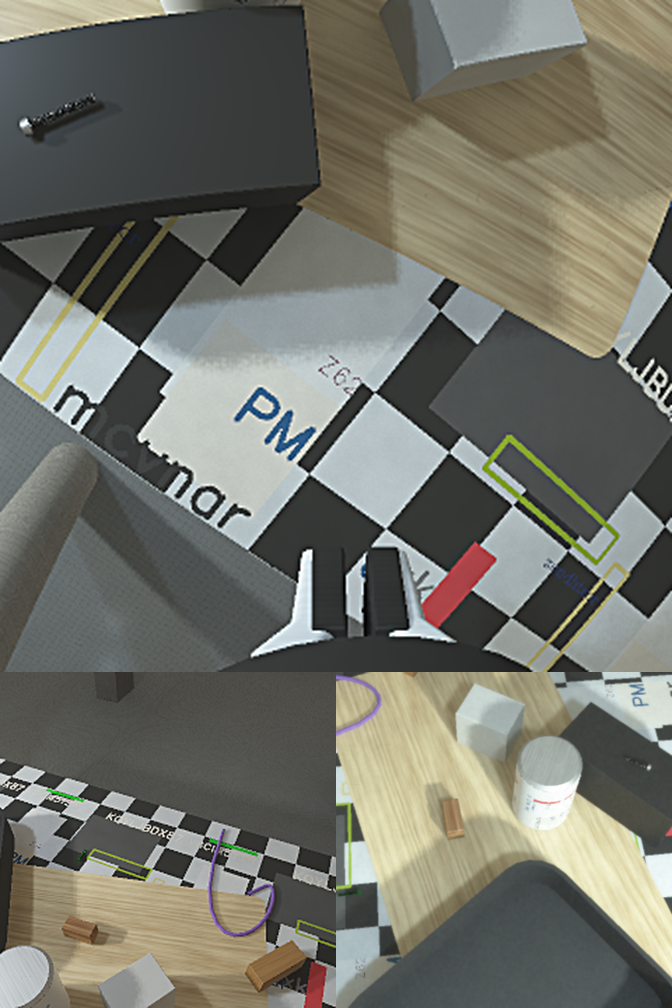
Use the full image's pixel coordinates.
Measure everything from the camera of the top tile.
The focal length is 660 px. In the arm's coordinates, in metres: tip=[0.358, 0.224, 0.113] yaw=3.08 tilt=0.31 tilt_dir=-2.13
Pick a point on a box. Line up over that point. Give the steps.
Box: at (116, 149)
Going straight down, the gripper lands at: (280, 416)
Offset right in the picture ≈ -0.070 m
Offset up in the picture ≈ 0.125 m
Picture right, in the arm's axes = (cos(yaw), sin(yaw)) = (cos(3.08), sin(3.08)) = (-0.998, 0.062)
Picture up, in the arm's axes = (-sin(yaw), cos(yaw)) = (-0.062, -0.998)
Move = offset right × picture right + offset up × picture up = -0.070 × (-0.998, 0.062) + 0.125 × (-0.062, -0.998) = (0.062, -0.129) m
Target = tip + move = (0.358, 0.224) + (0.062, -0.129) = (0.420, 0.095) m
Length of the move = √(0.062² + (-0.129)²) = 0.143 m
Lined up before moving (within 0.02 m)? 0.143 ≥ 0.02, so no
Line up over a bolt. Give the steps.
Bolt: at (54, 116)
Going straight down, the gripper lands at: (280, 416)
Offset right in the picture ≈ -0.094 m
Offset up in the picture ≈ 0.138 m
Picture right, in the arm's axes = (cos(yaw), sin(yaw)) = (cos(3.08), sin(3.08)) = (-0.998, 0.062)
Picture up, in the arm's axes = (-sin(yaw), cos(yaw)) = (-0.062, -0.998)
Move = offset right × picture right + offset up × picture up = -0.094 × (-0.998, 0.062) + 0.138 × (-0.062, -0.998) = (0.085, -0.144) m
Target = tip + move = (0.358, 0.224) + (0.085, -0.144) = (0.443, 0.080) m
Length of the move = √(0.085² + (-0.144)²) = 0.167 m
Lined up before moving (within 0.02 m)? 0.167 ≥ 0.02, so no
